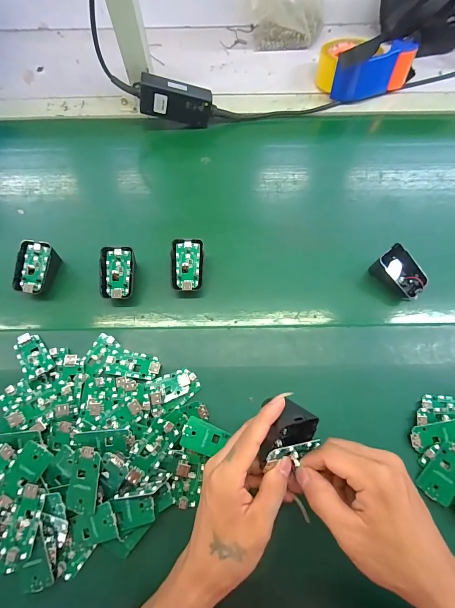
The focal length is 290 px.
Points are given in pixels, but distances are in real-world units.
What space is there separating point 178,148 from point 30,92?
318mm

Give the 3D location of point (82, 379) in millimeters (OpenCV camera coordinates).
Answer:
(-173, 90, 350)

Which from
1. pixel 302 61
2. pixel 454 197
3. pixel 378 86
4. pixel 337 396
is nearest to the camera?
pixel 337 396

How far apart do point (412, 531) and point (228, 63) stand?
759mm

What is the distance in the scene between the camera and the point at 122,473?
0.295 metres

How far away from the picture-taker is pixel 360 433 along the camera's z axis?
1.124 ft

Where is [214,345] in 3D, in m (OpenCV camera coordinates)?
(-0.016, 0.052, 0.368)

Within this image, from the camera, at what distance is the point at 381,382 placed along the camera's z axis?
0.360 meters

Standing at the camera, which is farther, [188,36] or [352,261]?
[188,36]

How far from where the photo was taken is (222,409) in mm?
350

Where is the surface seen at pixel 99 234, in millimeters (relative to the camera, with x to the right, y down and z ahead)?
(-200, -108, 461)

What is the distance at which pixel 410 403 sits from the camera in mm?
347

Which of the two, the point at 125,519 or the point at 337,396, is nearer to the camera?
the point at 125,519

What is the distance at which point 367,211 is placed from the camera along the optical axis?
476 mm

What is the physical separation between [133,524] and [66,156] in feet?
1.777

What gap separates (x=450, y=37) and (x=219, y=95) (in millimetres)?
497

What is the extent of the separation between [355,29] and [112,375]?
2.831ft

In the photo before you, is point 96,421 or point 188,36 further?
point 188,36

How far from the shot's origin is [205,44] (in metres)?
0.624

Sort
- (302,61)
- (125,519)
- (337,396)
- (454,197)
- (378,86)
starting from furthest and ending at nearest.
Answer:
(302,61)
(378,86)
(454,197)
(337,396)
(125,519)

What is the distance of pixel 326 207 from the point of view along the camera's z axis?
50.1 cm

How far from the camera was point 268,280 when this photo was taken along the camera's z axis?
21.75 inches

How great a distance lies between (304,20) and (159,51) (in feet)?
0.980
